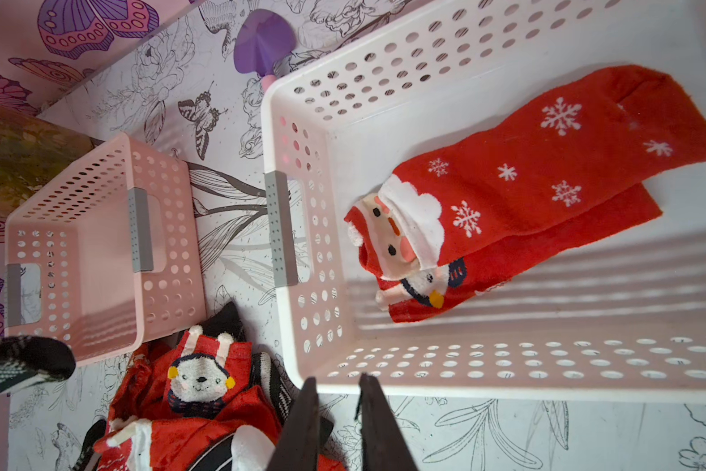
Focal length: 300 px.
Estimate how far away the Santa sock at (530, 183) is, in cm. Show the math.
Physical span ≈ 7.4 cm
Edges: (504, 120), (549, 227)
Apparent span = √((549 - 504)² + (227 - 120)²) = 116 px
Distance from the camera = focal length · physical span / apparent span = 300 · 7.4 / 116 = 19.1 cm
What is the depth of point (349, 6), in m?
0.308
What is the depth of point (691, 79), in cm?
18.8
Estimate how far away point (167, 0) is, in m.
0.445
